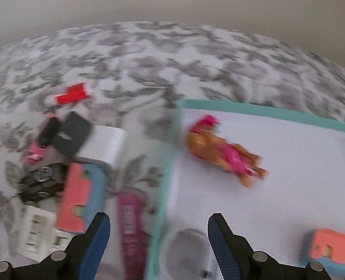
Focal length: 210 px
From the camera, how far is the white adapter at column 39, row 238? A rough figure will do.
Answer:
The white adapter at column 39, row 238 sits about 14 centimeters away.
What distance is pixel column 203, row 246 from the camera at? A rough figure will do.
Answer:
I'd say 16 centimeters.
what depth is the orange-and-pink doll at column 223, row 151 at
A rough figure will do.
Answer:
Its depth is about 17 centimeters.
How far into the scene is the magenta tube at column 132, row 234, counting from the camera? A rough figure will do.
Answer:
That's 16 centimeters.
What's the camera-distance offset of pixel column 286, row 18 beyond the red clip at column 72, row 94? A rough figure will do.
Answer:
Looks like 9 centimeters.
distance from camera to the dark case at column 72, row 135? A rough figure will do.
Answer:
That's 18 centimeters.
Given pixel column 286, row 137 and pixel column 187, row 205, return the one closer to the camera.
Answer:
Should be pixel column 187, row 205.
